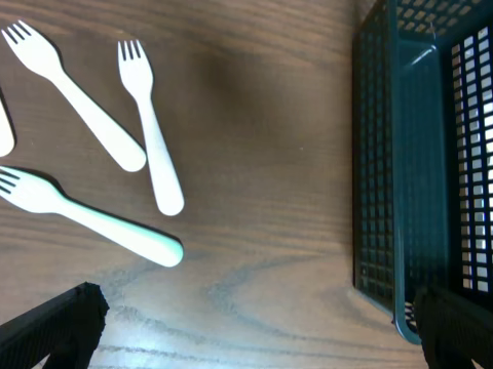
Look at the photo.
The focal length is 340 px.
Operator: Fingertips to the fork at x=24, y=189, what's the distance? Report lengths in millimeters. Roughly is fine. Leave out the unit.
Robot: 240
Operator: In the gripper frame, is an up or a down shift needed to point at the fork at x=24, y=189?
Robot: down
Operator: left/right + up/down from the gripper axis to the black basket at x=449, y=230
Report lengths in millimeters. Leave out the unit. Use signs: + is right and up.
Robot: (189, -110)
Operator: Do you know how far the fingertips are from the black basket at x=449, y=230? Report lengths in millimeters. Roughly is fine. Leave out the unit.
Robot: 298
